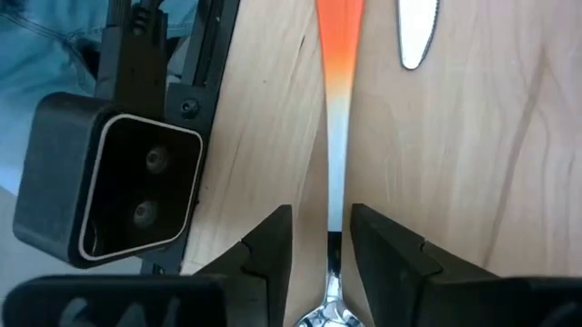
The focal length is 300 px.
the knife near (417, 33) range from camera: 4.1in
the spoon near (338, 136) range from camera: 4.2in
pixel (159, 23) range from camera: 4.2in
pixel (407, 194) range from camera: 4.1in
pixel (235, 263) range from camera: 2.5in
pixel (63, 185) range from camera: 3.1in
